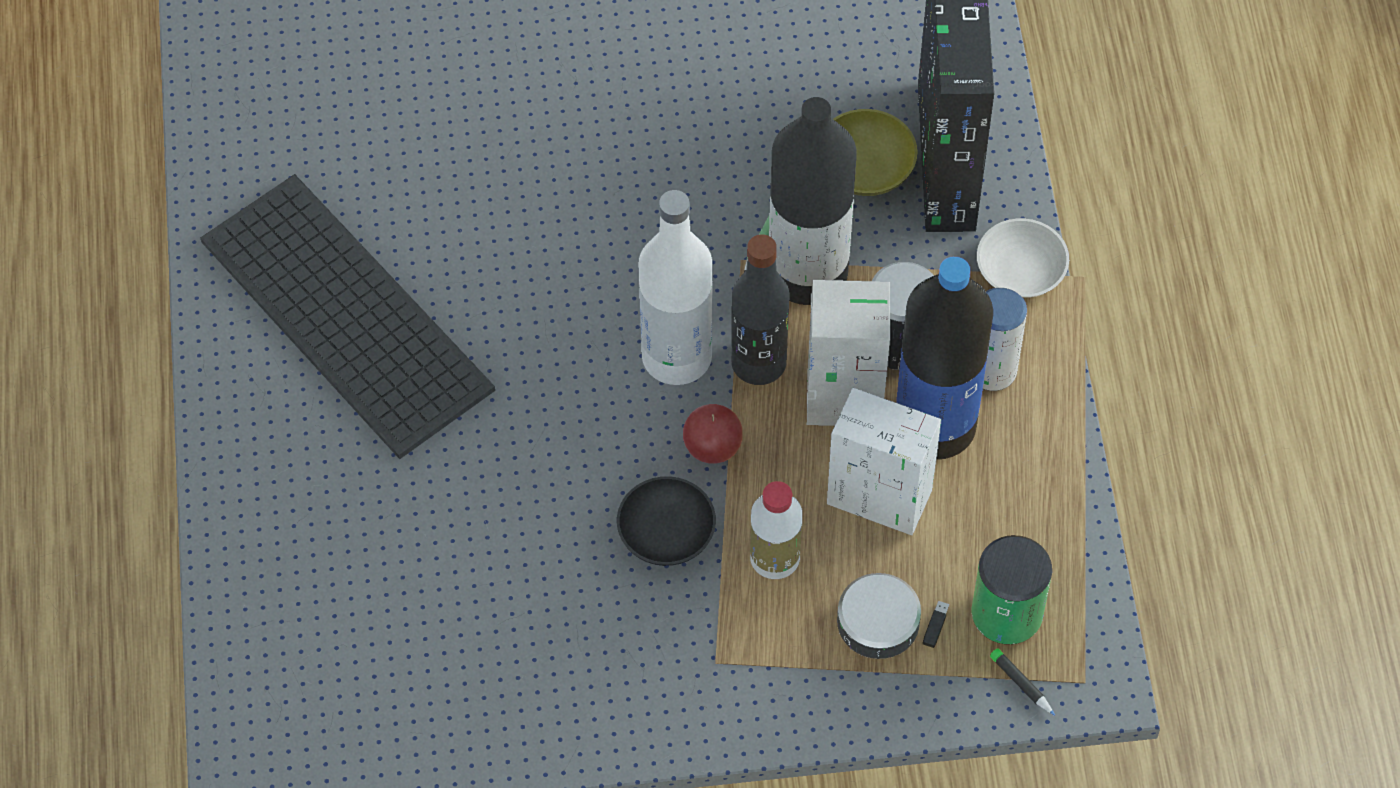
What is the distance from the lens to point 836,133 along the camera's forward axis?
330.4 centimetres

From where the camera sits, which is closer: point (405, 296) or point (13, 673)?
point (405, 296)

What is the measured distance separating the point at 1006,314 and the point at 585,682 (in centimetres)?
58.0

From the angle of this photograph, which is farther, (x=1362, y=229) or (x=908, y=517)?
(x=1362, y=229)

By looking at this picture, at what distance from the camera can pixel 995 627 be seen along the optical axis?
3289 millimetres

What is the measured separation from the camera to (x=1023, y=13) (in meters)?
4.79

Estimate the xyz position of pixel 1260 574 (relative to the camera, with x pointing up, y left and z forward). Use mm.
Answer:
(-242, -751, 4325)

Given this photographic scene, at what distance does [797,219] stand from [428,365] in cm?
43.3

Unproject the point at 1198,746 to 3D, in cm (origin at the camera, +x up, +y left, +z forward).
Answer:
(-45.9, -64.9, 420.2)

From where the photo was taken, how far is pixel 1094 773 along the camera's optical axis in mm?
4184

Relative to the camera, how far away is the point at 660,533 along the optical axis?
3.38 meters

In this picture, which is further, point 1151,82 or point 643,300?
point 1151,82

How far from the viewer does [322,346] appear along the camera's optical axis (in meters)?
3.48

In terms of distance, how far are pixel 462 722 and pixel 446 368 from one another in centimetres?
40.9

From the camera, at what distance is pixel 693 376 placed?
3468 millimetres

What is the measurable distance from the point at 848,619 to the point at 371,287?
0.66 metres

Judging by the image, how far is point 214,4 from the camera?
3.73 metres
